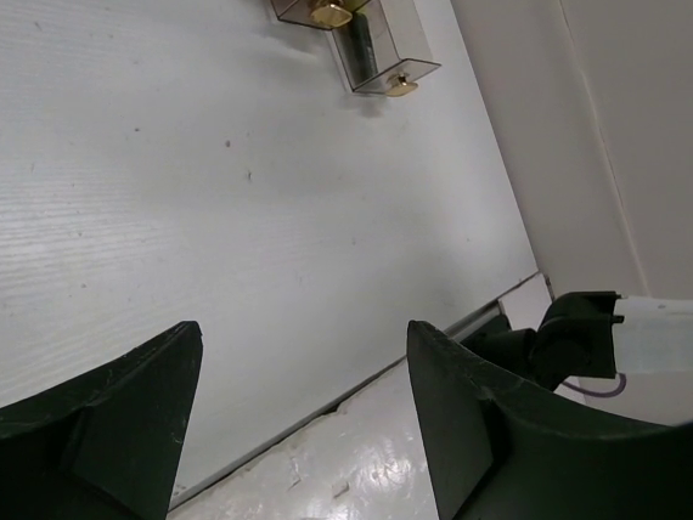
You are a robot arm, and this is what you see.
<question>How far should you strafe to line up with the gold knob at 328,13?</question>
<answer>Right 1.6 cm</answer>
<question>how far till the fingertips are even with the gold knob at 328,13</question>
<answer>36.6 cm</answer>
